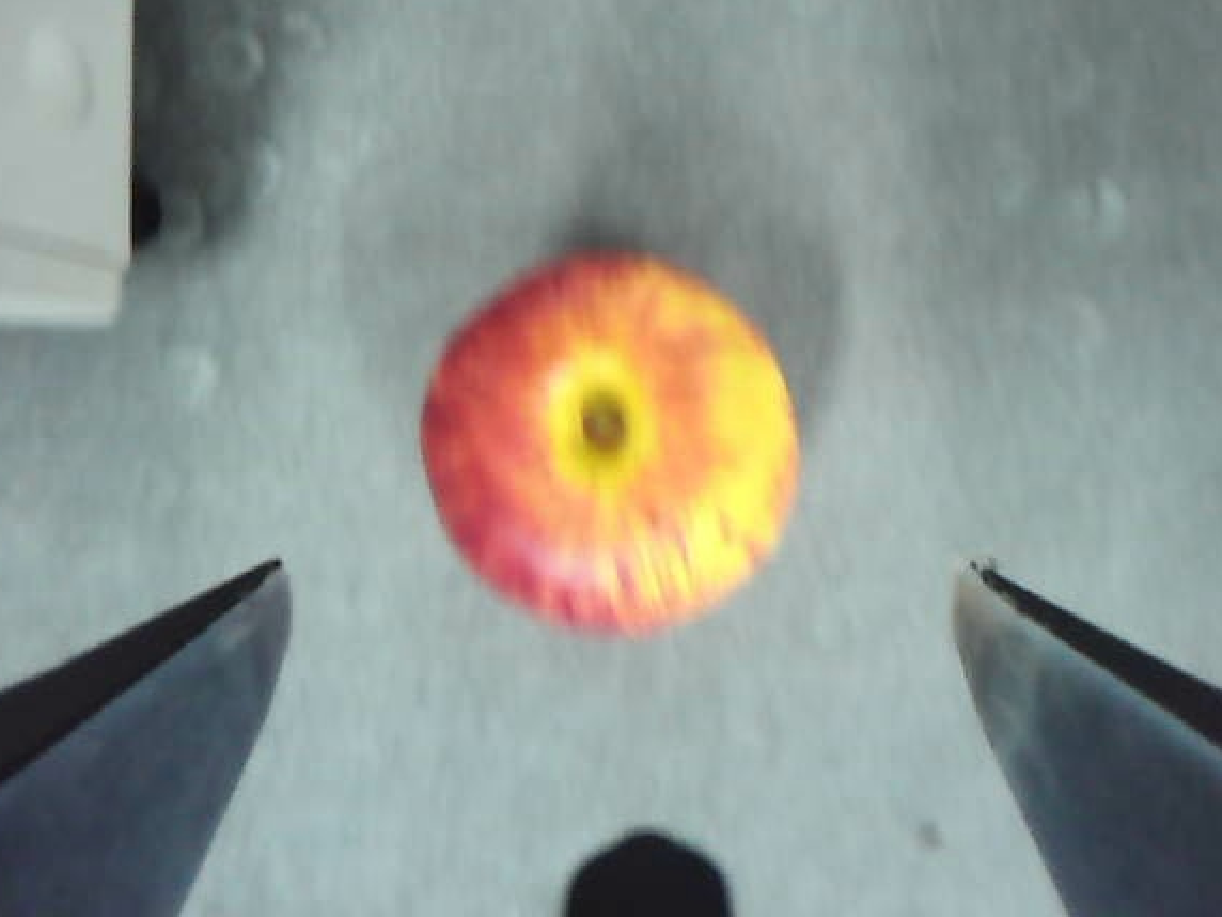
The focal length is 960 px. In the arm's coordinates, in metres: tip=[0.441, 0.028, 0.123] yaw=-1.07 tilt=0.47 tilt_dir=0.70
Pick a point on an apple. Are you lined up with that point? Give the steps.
Apple: at (609, 443)
Spot straight below the gripper: (655, 561)
Offset right in the picture ~ -0.009 m
Offset up in the picture ~ 0.022 m
Picture right, in the arm's axes = (cos(yaw), sin(yaw)) = (cos(-1.07), sin(-1.07)) = (0.480, -0.877)
Picture up, in the arm's axes = (-sin(yaw), cos(yaw)) = (0.877, 0.480)
Move = offset right * picture right + offset up * picture up = -0.009 * (0.480, -0.877) + 0.022 * (0.877, 0.480) = (0.015, 0.018) m
New position = tip + move = (0.441, 0.028) + (0.015, 0.018) = (0.456, 0.046) m
Distance to move = sqrt(0.015**2 + 0.018**2) = 0.023 m
Lined up (within 0.02 m)? 0.023 >= 0.02, so no
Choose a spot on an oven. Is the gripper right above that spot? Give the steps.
Oven: at (28, 103)
Spot straight below the gripper: (655, 561)
Offset right in the picture ~ -0.115 m
Offset up in the picture ~ 0.081 m
Picture right, in the arm's axes = (cos(yaw), sin(yaw)) = (cos(-1.07), sin(-1.07)) = (0.480, -0.877)
Picture up, in the arm's axes = (-sin(yaw), cos(yaw)) = (0.877, 0.480)
Move = offset right * picture right + offset up * picture up = -0.115 * (0.480, -0.877) + 0.081 * (0.877, 0.480) = (0.016, 0.140) m
New position = tip + move = (0.441, 0.028) + (0.016, 0.140) = (0.457, 0.168) m
Distance to move = sqrt(0.016**2 + 0.140**2) = 0.141 m
Lined up (within 0.02 m)? 0.141 >= 0.02, so no
